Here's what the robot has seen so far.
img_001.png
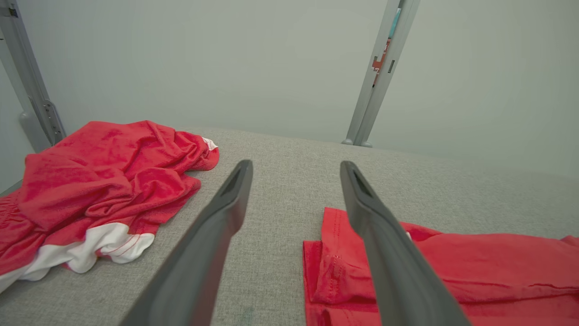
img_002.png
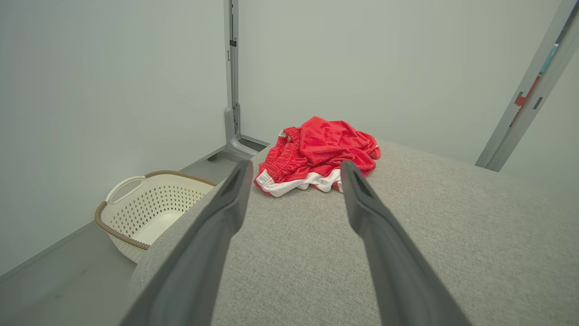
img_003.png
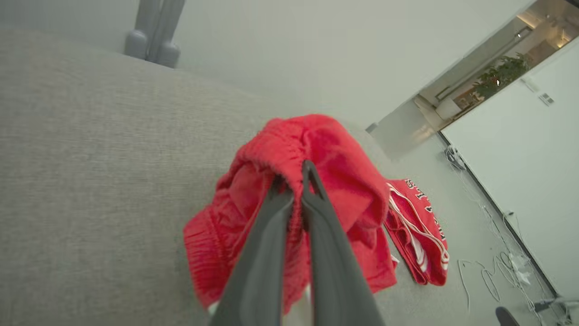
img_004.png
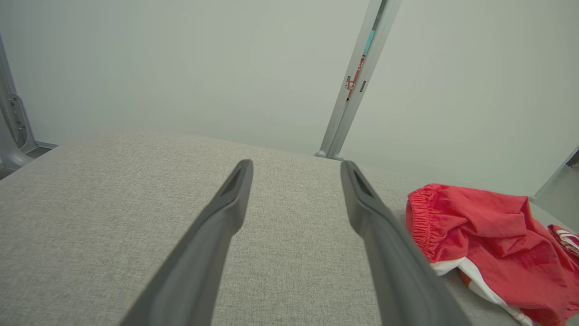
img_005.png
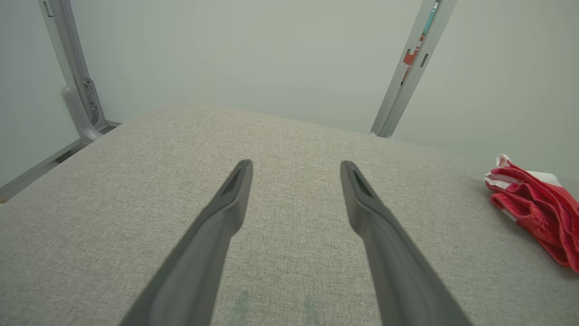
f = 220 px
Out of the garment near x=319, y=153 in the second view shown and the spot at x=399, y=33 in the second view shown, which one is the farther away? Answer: spot at x=399, y=33 in the second view shown
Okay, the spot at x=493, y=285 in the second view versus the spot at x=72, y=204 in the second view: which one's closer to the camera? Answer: spot at x=493, y=285 in the second view
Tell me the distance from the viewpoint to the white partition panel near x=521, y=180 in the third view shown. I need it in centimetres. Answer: 275.5
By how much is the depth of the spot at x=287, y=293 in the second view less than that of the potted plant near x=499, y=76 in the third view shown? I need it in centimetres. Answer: 311.8
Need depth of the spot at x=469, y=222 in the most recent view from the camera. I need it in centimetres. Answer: 24.8
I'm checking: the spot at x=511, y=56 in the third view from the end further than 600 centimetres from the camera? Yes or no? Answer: no
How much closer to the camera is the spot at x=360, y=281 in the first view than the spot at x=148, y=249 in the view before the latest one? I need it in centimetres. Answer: 3.8
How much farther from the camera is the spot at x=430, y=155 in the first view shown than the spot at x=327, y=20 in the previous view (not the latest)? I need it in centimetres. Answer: 18.0
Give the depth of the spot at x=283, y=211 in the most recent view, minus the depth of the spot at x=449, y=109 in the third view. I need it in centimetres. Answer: -360.5
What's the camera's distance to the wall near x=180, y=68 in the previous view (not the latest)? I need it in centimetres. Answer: 62.9
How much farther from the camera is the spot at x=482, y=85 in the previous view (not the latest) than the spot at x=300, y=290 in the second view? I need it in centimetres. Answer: 47.6
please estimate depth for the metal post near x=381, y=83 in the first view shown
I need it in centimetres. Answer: 64.6
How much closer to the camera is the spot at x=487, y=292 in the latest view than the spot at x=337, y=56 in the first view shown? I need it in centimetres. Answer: 42.6
